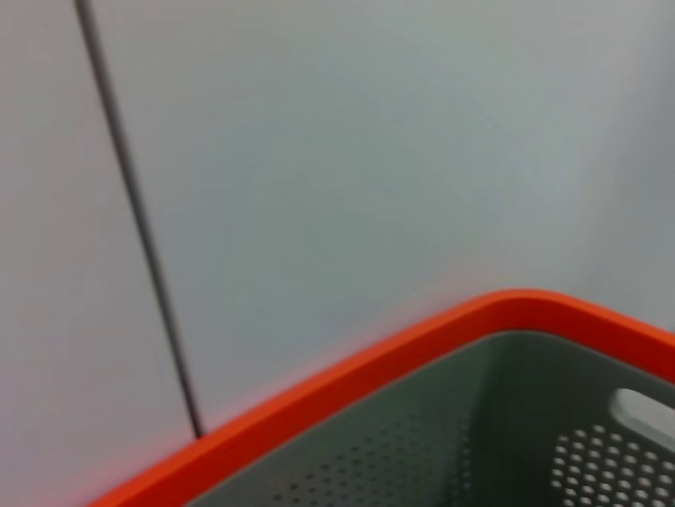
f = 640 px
Prompt: Which is the closer of the two, the point at column 180, row 484 or the point at column 416, row 440?
Response: The point at column 180, row 484.

Prompt: Which is the closer of the two, the point at column 473, row 236 or the point at column 237, row 413?
Response: The point at column 237, row 413.

Prompt: is the point at column 524, row 142 further away than 200 millimetres from cam
Answer yes or no.
Response: Yes.

Prompt: If I'm looking through this camera, how far away is the point at column 142, row 223? No need to be exact.
Response: 244 millimetres.

Prompt: From where this photo was taken, how far away is the point at column 160, row 48? No need to be exact.
Response: 224 millimetres.

Prompt: If I drew a straight line from the point at column 416, row 440 to the point at column 142, row 223, how long would it be? No need to be exact.
Response: 219 millimetres.

Prompt: Measure the point at column 160, row 48 to the point at column 473, row 236, straight line. No need to be exact.
Response: 213 millimetres.

